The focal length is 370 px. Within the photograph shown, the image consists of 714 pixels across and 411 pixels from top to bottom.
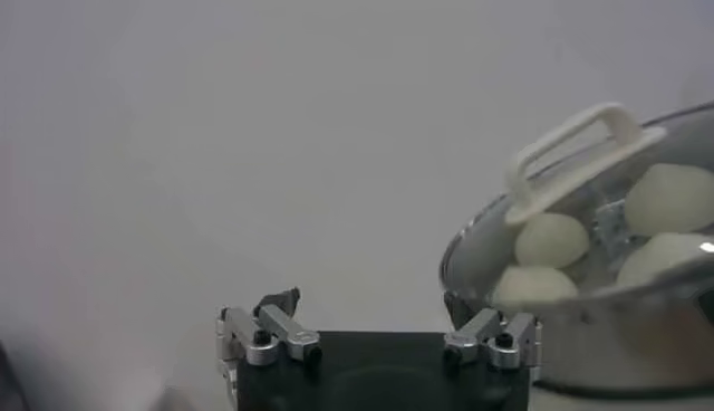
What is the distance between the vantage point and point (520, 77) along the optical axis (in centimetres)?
52.4

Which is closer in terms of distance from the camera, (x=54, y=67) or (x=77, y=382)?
(x=54, y=67)

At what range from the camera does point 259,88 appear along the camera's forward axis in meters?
0.53

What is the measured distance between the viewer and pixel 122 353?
24.27 inches

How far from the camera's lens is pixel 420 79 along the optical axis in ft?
1.73

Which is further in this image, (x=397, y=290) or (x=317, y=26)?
(x=397, y=290)

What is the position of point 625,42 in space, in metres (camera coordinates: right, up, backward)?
(0.378, 0.237, -0.513)

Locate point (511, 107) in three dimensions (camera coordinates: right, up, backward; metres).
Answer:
(0.224, 0.150, -0.532)

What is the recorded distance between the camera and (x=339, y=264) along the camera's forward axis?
583mm

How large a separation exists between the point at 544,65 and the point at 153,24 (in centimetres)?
56.0

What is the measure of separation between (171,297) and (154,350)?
10.1cm

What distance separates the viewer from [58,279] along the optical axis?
1.947 feet

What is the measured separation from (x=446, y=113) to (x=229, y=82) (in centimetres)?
31.9

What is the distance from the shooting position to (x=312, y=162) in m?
0.55

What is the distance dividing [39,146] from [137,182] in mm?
152

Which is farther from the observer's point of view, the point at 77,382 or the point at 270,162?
the point at 77,382

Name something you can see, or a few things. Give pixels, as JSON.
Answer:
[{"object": "lidded steamer", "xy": [625, 334]}]

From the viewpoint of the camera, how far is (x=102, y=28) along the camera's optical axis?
0.52 metres
